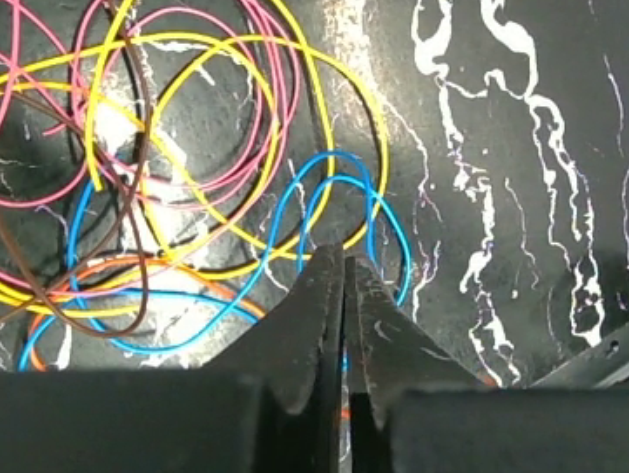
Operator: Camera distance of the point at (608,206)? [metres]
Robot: Around 0.347 metres.
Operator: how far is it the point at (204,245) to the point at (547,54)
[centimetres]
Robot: Around 18.3 centimetres.
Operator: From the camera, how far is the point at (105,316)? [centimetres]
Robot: Around 24.9 centimetres.
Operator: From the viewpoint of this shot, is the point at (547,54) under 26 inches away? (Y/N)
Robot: Y.
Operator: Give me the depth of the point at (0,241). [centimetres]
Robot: Around 23.0 centimetres.
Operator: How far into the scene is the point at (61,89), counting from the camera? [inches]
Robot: Around 8.9 inches.
